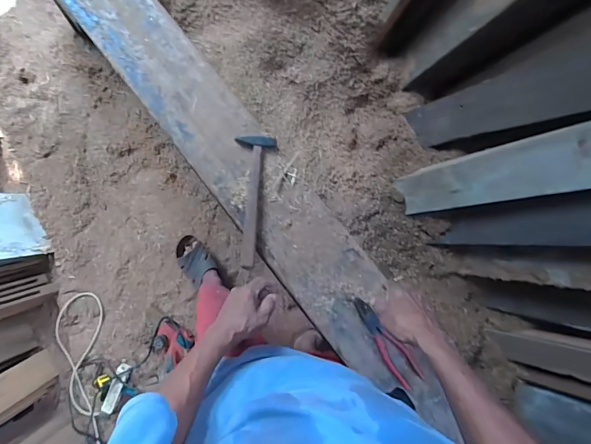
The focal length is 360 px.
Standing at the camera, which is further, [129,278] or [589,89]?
[129,278]

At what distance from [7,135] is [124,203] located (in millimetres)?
555

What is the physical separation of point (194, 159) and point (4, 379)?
1031 millimetres

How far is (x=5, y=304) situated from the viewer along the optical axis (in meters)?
1.114

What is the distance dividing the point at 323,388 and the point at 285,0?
1.026m

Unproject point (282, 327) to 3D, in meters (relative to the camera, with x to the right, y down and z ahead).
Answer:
(-0.058, 0.373, 1.350)

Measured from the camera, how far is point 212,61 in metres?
1.066

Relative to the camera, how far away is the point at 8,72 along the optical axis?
1.354 metres

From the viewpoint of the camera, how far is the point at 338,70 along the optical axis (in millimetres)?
1116

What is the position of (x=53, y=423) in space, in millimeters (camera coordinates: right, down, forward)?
(-839, 689, 1218)

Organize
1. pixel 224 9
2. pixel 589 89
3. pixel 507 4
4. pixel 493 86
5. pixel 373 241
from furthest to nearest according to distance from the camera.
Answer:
pixel 373 241 > pixel 224 9 > pixel 493 86 > pixel 507 4 > pixel 589 89

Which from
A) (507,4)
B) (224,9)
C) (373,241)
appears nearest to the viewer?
(507,4)

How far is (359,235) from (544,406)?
0.734m

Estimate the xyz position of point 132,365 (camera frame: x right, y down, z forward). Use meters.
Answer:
(-0.580, 0.503, 1.265)

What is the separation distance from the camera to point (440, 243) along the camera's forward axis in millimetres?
1200

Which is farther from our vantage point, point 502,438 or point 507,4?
point 507,4

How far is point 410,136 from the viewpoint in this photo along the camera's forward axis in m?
1.132

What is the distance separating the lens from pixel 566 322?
1.138 metres

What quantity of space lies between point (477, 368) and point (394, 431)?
109.1 cm

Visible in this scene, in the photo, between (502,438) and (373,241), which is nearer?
(502,438)

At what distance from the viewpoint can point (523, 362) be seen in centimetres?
124.8

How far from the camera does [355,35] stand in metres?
1.048

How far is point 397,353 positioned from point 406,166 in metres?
0.589
